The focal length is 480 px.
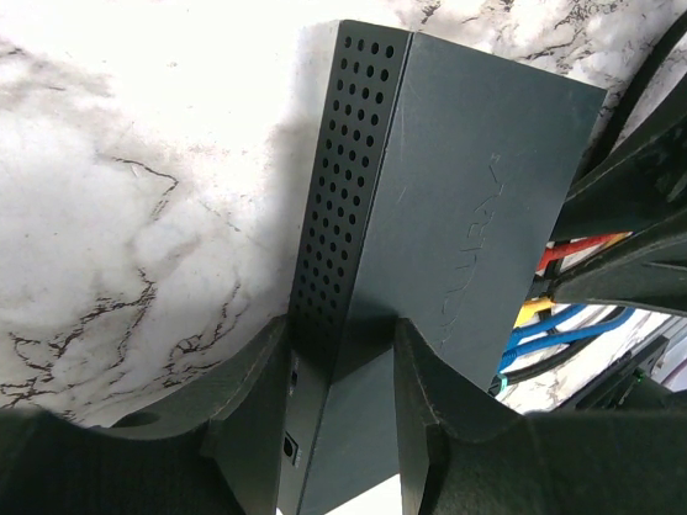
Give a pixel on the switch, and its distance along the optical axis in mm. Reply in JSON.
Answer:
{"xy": [458, 211], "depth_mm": 141}

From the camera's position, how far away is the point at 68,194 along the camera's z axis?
99mm

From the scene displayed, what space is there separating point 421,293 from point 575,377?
12.13 inches

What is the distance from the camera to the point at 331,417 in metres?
0.147

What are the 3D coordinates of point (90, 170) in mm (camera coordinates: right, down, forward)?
(-51, -18, 100)

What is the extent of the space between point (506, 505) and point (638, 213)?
191mm

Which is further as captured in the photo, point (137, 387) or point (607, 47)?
point (607, 47)

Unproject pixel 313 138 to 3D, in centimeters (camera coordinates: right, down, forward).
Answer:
(-0.8, -3.1, 12.9)

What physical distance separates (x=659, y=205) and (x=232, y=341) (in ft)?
0.574

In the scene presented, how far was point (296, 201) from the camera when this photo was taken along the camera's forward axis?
5.31 inches

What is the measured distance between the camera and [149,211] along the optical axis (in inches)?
4.37

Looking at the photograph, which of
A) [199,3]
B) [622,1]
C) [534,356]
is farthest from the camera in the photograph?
[534,356]

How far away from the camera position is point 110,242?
0.109 meters

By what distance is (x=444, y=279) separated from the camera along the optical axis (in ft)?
0.500

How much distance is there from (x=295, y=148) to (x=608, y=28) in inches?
5.99

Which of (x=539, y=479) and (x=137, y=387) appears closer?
(x=539, y=479)

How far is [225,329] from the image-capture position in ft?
0.457

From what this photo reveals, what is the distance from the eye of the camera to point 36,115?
9.0 cm
